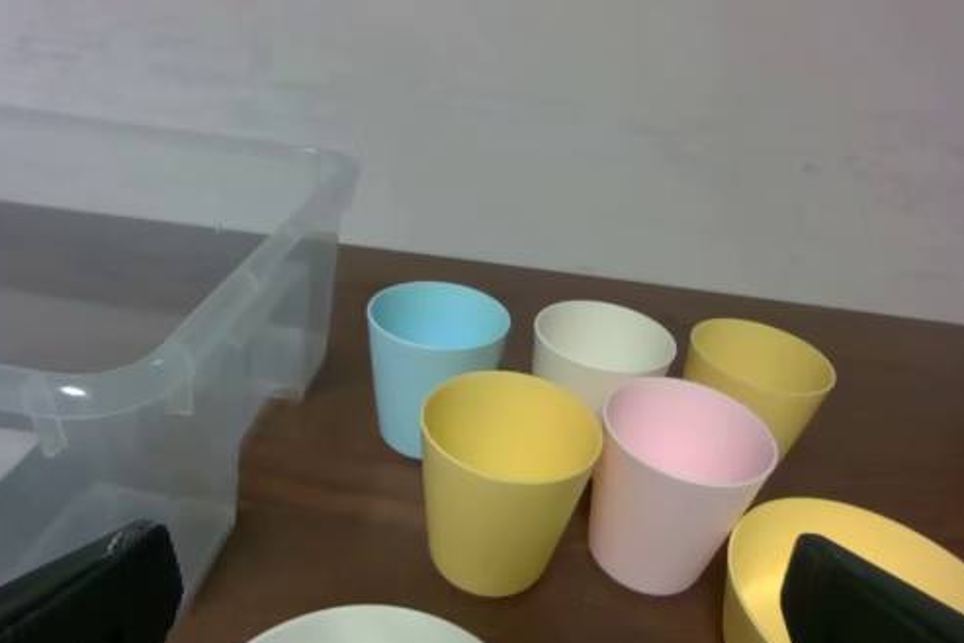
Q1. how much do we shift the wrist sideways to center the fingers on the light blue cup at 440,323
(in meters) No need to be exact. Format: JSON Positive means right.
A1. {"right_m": -0.02}

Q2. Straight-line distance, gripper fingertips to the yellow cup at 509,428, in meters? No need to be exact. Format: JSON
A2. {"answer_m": 0.20}

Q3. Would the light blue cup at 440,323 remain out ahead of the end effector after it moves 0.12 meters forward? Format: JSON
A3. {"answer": true}

